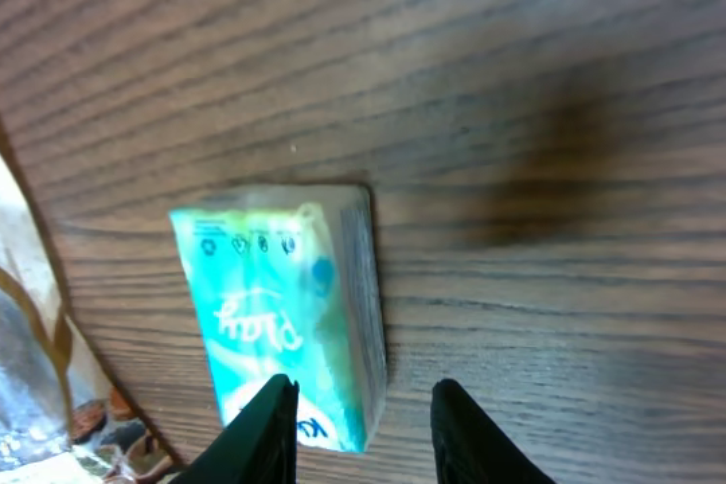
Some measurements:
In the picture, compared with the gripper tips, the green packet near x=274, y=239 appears higher.
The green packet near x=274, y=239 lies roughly 0.044 m from the fingertips.
